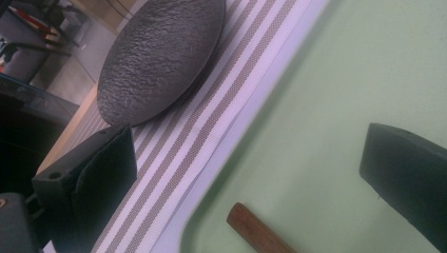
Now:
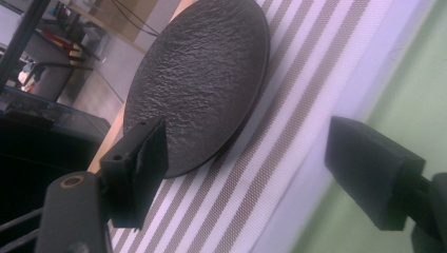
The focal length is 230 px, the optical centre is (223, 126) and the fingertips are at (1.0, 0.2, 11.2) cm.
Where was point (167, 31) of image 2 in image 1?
[144, 8]
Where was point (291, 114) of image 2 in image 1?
[237, 76]
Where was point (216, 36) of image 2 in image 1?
[186, 14]
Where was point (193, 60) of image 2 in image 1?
[165, 34]
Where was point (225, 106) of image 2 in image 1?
[187, 69]
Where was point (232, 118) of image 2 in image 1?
[191, 76]
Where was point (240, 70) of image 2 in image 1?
[202, 40]
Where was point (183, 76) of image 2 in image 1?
[156, 47]
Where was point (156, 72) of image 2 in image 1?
[132, 44]
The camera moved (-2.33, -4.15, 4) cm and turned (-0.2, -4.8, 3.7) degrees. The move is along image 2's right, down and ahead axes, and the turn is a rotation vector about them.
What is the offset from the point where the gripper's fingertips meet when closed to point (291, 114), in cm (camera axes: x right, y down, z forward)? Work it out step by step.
Same point in image 1: (237, 76)
Lens distortion: small
With the camera's turn undone = (237, 76) rotated by (0.2, 4.8, -3.7) degrees = (253, 73)
Parallax in y = 73 − 114 = -41 px
Pixels from centre = 73 − 126 = -53 px
Depth = (focal length × move down − pixels from centre × move ahead) ÷ parallax = (230 × (-4.15) − (-53) × 4) ÷ (-41) = (-954.5 − (-212)) ÷ (-41) = -742.5 ÷ (-41) = 18.1 cm
Right of the camera = (x − centre x) × depth ÷ focal length = (291 − 223) × 18.1 ÷ 230 = 5.4 cm
Down from the camera = (y − centre y) × depth ÷ focal length = (114 − 126) × 18.1 ÷ 230 = -0.9 cm
From the fingertips = (right, down, depth) − fingertips = (5.4, -0.9, 18.1) − (1.0, 0.2, 11.2) = (4.4, -1.1, 6.9) cm
Between the fingers? no
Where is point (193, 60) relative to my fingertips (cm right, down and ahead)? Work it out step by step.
Same point in image 1: (165, 34)
Lens distortion: small
With the camera's turn undone = (165, 34) rotated by (0.2, 4.8, -3.7) degrees = (179, 38)
Parallax in y = 38 − 60 = -22 px
Pixels from centre = 38 − 126 = -88 px
Depth = (focal length × move down − pixels from centre × move ahead) ÷ parallax = (230 × (-4.15) − (-88) × 4) ÷ (-22) = (-954.5 − (-352)) ÷ (-22) = -602.5 ÷ (-22) = 27.4 cm
Right of the camera = (x − centre x) × depth ÷ focal length = (193 − 223) × 27.4 ÷ 230 = -3.6 cm
Down from the camera = (y − centre y) × depth ÷ focal length = (60 − 126) × 27.4 ÷ 230 = -7.9 cm
From the fingertips = (right, down, depth) − fingertips = (-3.6, -7.9, 27.4) − (1.0, 0.2, 11.2) = (-4.6, -8.1, 16.2) cm
Between the fingers? no
